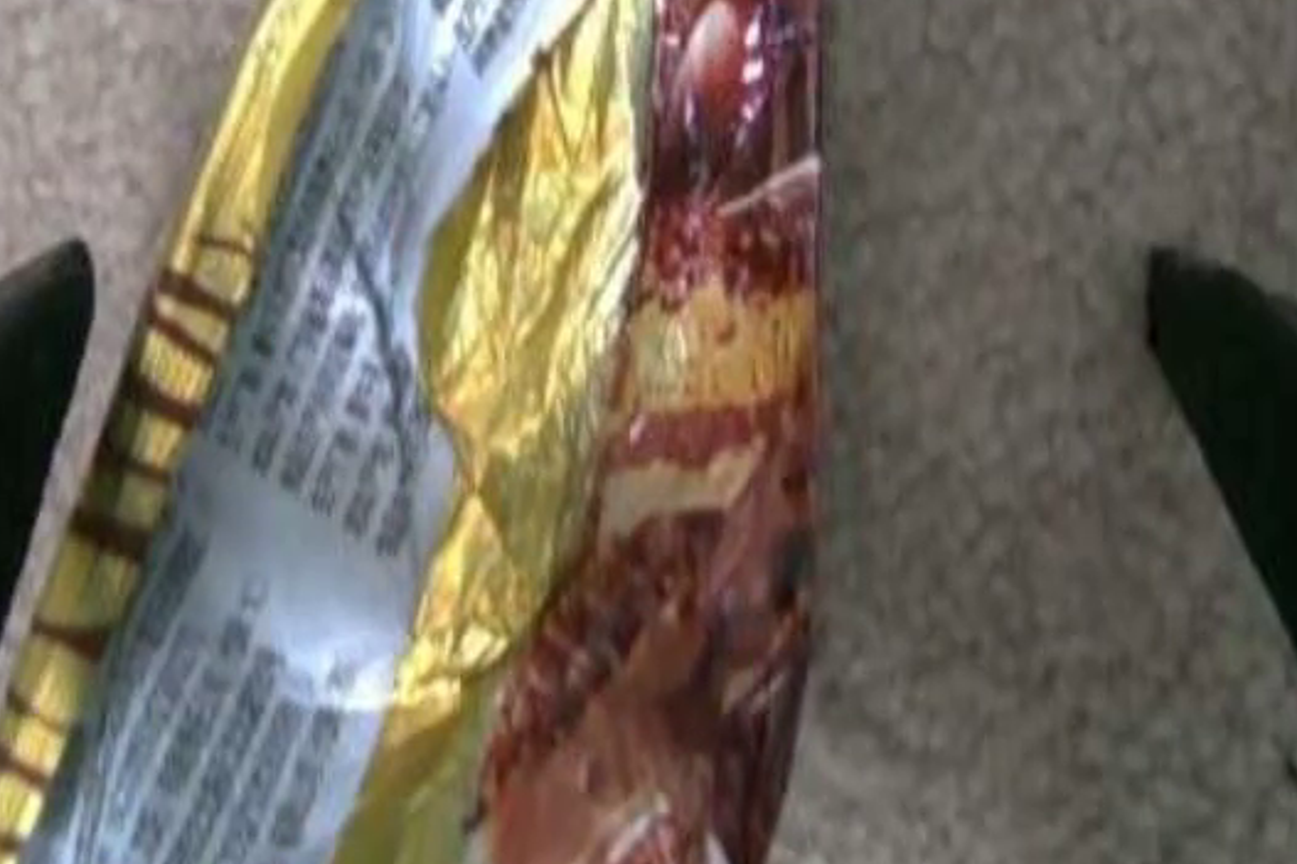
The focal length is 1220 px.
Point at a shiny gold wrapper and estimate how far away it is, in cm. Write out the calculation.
Position in the image: (486, 365)
Edges: (197, 186), (818, 395)
Apparent size = √((818 - 197)² + (395 - 186)²) = 655 px
Real size ≈ 6.2 cm
Distance = focal length × real size / apparent size = 1220 × 6.2 / 655 = 11.5 cm
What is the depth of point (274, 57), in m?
0.12
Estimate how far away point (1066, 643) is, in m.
0.13
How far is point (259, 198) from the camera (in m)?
0.12
